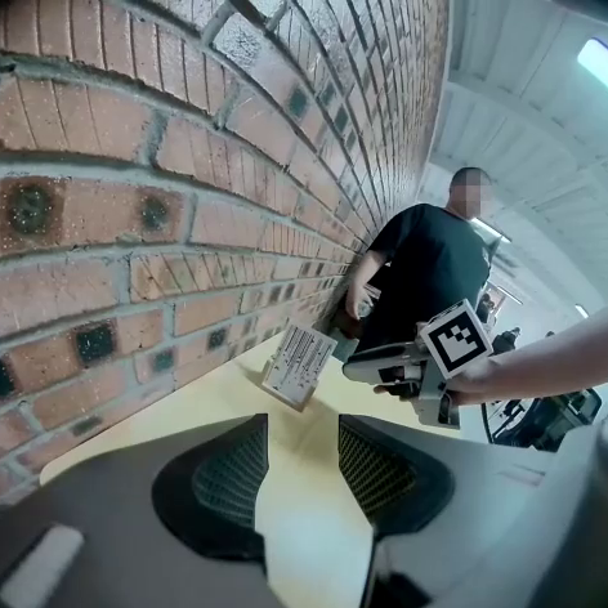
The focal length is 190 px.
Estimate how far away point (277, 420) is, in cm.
31.0
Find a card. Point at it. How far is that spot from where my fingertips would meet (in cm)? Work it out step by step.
Where the fingertips would meet: pixel (313, 413), depth: about 11.0 cm
Card: pixel (300, 366), depth: about 34.0 cm
Forward = object depth - fingertip depth = 34.0 - 11.0 = 23.0 cm
Right of the fingertips: about -0.6 cm
Down from the fingertips: about 2.2 cm
Total distance = sqrt(forward^2 + right^2 + down^2) = sqrt(23.0^2 + (-0.6)^2 + 2.2^2) = 23.1 cm
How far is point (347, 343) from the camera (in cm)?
139.5
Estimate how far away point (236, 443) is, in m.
0.068
